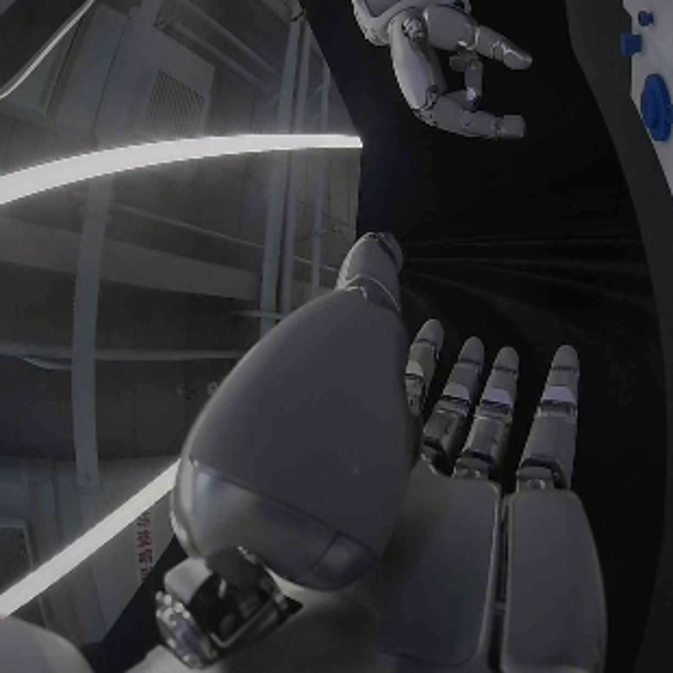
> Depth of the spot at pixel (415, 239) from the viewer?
1378 mm
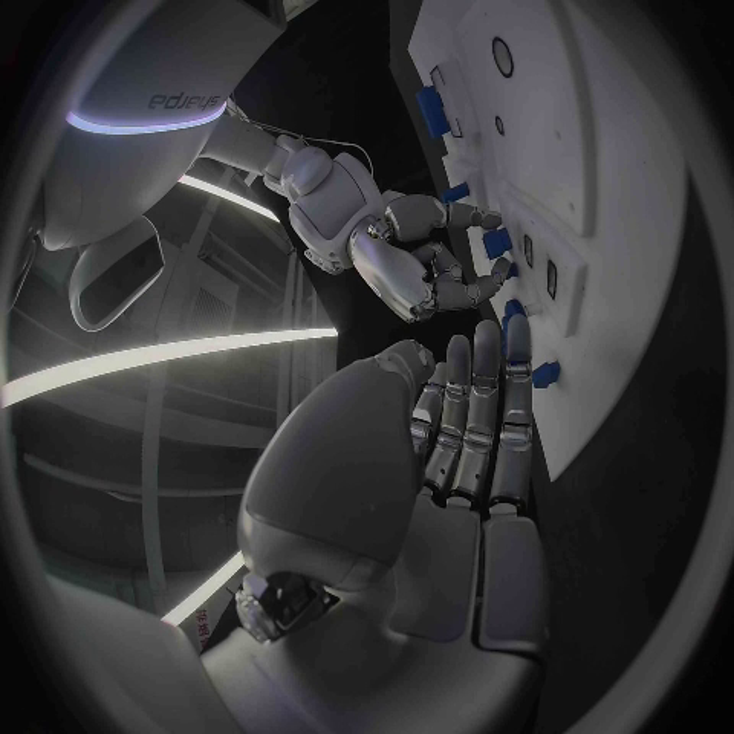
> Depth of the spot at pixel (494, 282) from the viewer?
174 mm
